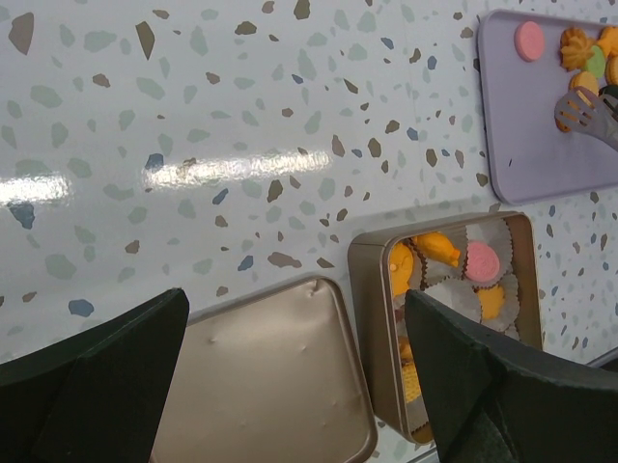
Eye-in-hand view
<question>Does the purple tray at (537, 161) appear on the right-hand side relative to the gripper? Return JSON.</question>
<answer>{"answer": true}</answer>
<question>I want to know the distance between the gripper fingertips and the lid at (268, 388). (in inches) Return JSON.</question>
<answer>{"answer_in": 8.0}</answer>
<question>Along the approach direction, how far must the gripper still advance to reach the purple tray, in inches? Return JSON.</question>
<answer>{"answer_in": 11.5}</answer>
